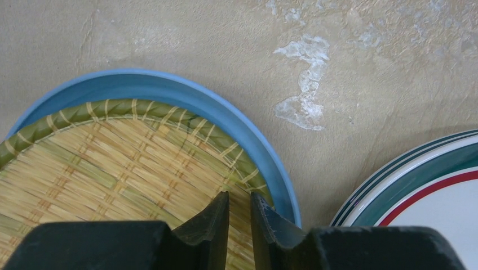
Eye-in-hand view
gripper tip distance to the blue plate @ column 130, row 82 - 93 mm
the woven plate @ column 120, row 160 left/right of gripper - Left
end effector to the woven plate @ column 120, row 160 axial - 19 mm
